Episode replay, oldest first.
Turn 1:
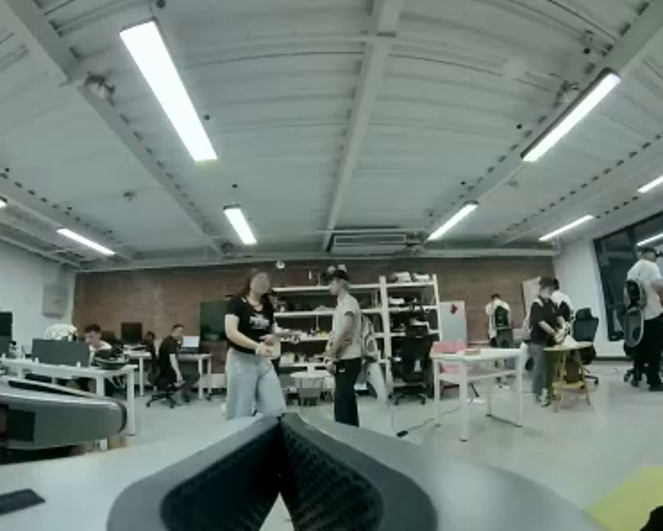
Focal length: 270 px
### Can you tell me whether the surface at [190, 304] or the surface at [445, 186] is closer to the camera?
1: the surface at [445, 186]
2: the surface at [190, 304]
1

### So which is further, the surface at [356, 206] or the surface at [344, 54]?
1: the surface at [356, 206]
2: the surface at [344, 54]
1

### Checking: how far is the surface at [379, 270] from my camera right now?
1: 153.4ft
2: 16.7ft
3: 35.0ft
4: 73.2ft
2

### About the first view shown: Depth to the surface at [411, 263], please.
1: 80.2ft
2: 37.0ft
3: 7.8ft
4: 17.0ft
4

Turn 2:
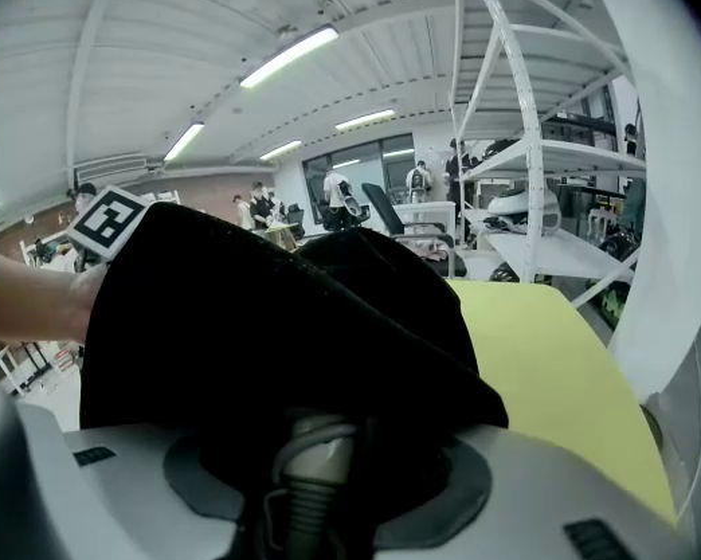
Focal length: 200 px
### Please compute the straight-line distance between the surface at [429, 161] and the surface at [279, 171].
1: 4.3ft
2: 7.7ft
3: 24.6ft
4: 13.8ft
4

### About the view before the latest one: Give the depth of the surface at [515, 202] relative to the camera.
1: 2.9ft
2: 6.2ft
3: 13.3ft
3

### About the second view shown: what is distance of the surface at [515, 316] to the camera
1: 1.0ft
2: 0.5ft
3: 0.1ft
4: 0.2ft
1

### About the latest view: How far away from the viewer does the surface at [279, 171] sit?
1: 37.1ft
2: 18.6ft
2

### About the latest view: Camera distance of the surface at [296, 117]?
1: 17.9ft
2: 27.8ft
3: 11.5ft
3

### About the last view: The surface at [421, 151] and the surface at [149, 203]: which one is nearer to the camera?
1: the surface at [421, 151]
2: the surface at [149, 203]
2

